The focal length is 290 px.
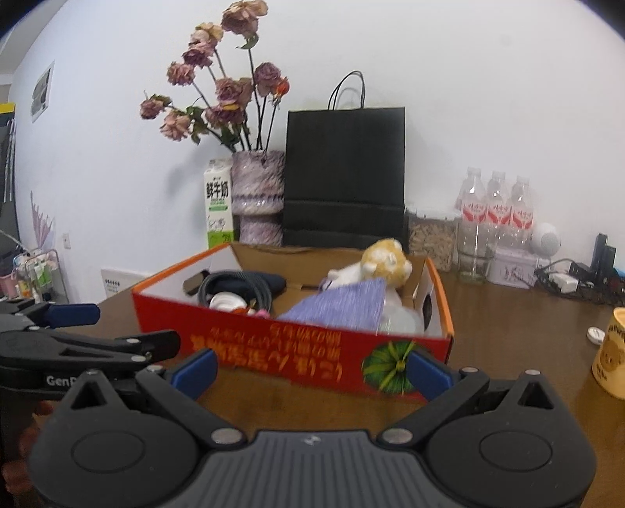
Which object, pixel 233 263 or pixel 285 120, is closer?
pixel 233 263

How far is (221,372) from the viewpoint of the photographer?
27.3 centimetres

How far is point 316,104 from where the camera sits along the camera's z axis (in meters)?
0.619

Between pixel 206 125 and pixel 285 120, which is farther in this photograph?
pixel 285 120

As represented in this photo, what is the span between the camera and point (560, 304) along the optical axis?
1.308 feet

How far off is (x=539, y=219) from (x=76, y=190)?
1791 millimetres

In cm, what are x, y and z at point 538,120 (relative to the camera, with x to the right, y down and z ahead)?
(53.7, -38.8, 45.5)

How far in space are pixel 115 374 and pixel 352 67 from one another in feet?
2.448

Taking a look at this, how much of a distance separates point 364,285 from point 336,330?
8.9cm

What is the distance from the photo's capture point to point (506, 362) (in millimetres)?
273

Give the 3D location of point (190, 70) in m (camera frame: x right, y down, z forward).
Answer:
(-0.280, -0.480, 0.484)

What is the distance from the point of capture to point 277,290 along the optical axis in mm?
435

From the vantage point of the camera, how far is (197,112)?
0.568m

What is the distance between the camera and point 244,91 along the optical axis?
475mm

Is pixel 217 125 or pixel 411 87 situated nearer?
pixel 411 87

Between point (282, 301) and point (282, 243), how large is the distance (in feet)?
0.969

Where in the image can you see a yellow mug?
(611, 354)

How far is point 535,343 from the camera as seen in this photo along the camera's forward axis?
0.299 m
